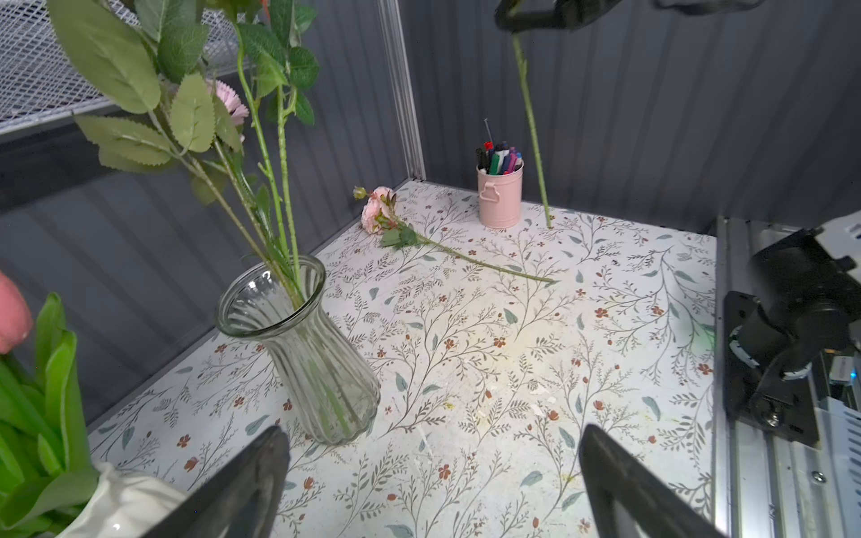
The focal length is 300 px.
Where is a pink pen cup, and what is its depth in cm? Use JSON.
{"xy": [500, 189], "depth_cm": 59.8}
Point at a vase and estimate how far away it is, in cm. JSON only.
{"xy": [327, 376], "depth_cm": 31.0}
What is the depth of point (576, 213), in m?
0.656
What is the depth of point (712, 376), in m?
0.370
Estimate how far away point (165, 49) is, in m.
0.219
